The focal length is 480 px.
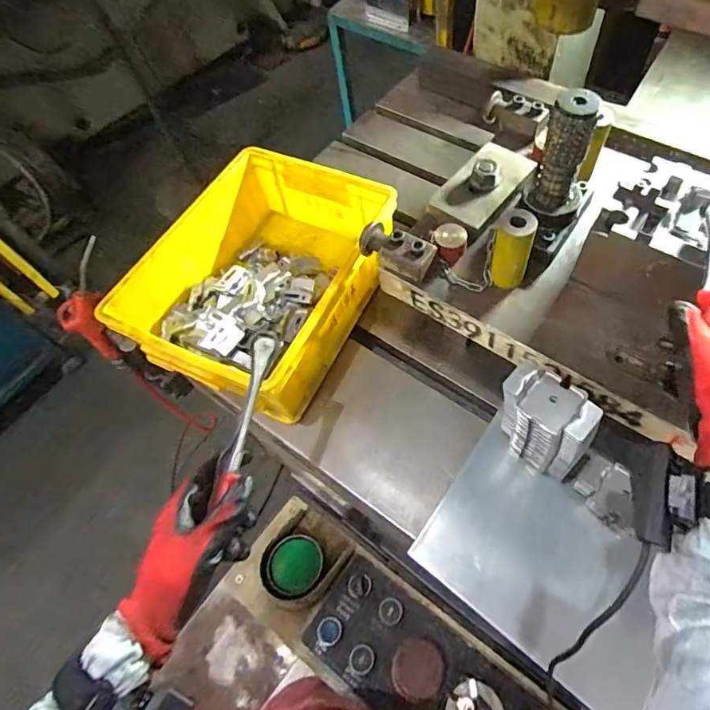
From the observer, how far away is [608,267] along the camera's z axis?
496 mm

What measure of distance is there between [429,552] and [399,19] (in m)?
1.380

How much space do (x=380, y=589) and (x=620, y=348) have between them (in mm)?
444

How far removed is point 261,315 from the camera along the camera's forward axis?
0.662 meters

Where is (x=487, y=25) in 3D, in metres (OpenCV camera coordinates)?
(0.257, -0.639, 0.849)

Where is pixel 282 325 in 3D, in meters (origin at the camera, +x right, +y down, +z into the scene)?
(-0.094, -0.042, 0.655)

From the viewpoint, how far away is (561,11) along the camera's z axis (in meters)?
0.279

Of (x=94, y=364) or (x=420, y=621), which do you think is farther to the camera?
(x=94, y=364)

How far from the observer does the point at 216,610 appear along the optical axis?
1.366m

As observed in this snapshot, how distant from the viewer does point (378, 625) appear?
0.667 m

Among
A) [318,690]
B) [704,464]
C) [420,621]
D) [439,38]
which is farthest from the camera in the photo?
[439,38]

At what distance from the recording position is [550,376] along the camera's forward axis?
1.568 feet

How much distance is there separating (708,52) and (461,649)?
1264mm

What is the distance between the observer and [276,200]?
2.669 ft

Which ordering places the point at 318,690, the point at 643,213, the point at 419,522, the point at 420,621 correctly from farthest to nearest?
the point at 318,690, the point at 420,621, the point at 419,522, the point at 643,213

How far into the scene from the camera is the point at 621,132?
77.0 cm

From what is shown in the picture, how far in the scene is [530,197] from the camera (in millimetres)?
554

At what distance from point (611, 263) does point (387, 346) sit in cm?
31.9

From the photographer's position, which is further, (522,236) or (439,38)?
(439,38)

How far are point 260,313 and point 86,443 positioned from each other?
5.099 feet

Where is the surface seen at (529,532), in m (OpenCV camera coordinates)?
(0.205, 0.203, 0.562)

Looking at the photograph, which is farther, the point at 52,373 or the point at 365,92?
the point at 52,373

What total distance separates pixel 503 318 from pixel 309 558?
0.438 meters
